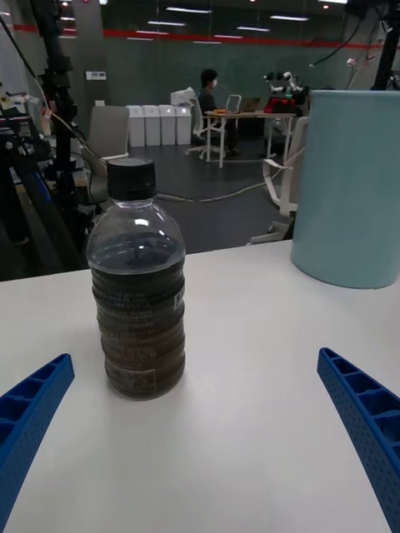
Input: What distance is the bottle at 138,283 from the camera at? (in inches) No need to be exact. Digits only.
Output: 8
Input: Determine whether the bottle at 138,283 is narrower than 5.4 inches. (Y/N)
Output: Y
